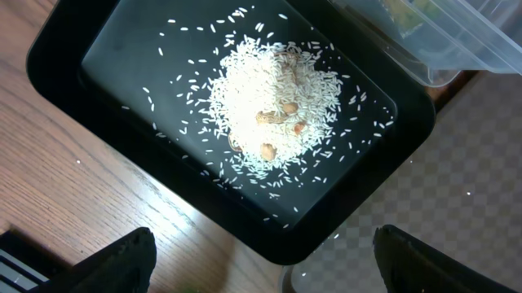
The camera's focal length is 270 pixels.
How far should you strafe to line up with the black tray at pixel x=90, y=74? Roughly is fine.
Left by 15 cm
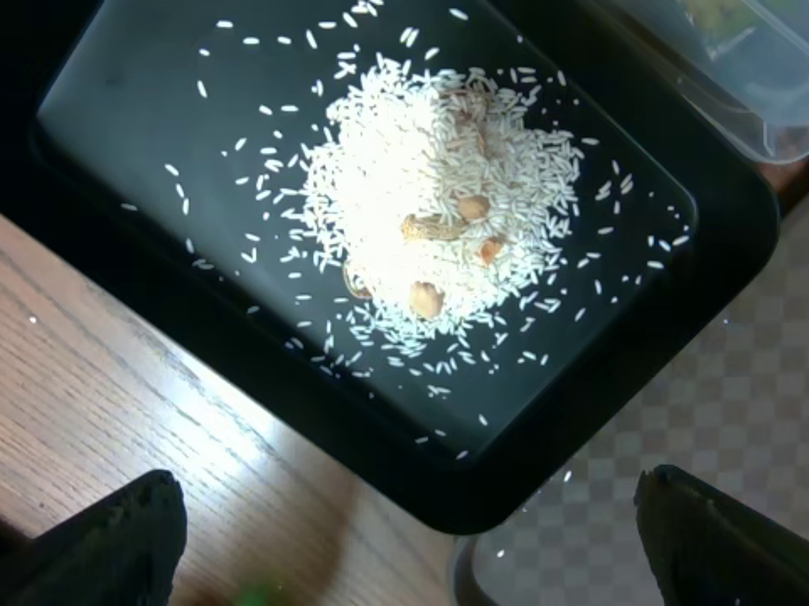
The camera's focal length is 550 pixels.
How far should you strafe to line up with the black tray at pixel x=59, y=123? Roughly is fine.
Left by 15 cm
